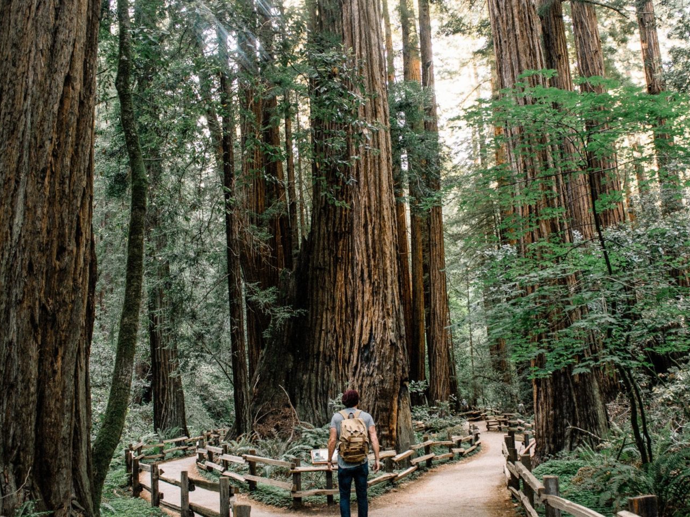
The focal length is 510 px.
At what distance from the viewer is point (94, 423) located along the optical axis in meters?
11.3

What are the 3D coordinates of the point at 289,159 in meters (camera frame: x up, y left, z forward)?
(2.56, 1.40, 13.25)

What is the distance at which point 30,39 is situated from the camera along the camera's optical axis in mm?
4139

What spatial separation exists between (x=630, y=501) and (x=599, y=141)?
3298 mm

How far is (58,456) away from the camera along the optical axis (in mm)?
3897

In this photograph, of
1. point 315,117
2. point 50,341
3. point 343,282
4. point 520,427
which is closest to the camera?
point 50,341

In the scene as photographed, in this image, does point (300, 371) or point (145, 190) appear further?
point (300, 371)

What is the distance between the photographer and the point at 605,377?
10886 mm

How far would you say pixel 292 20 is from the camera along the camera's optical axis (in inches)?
333

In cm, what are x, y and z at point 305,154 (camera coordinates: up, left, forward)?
(159, 59, 787)

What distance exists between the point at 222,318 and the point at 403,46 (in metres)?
10.9

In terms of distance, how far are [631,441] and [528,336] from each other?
2370 millimetres

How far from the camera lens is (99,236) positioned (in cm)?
1594

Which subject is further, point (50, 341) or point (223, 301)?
point (223, 301)

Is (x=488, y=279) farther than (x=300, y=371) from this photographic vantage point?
No

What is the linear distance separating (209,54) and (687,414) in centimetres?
773

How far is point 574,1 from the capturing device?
11.5 m

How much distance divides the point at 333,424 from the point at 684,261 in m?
4.25

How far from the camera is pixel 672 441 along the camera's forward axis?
19.2ft

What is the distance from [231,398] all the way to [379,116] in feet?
47.9

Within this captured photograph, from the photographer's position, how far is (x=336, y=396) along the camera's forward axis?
30.5 feet

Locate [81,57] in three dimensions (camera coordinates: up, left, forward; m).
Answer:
(1.66, 2.17, 4.38)

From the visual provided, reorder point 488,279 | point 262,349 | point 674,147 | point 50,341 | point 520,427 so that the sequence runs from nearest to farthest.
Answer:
point 50,341
point 674,147
point 488,279
point 262,349
point 520,427
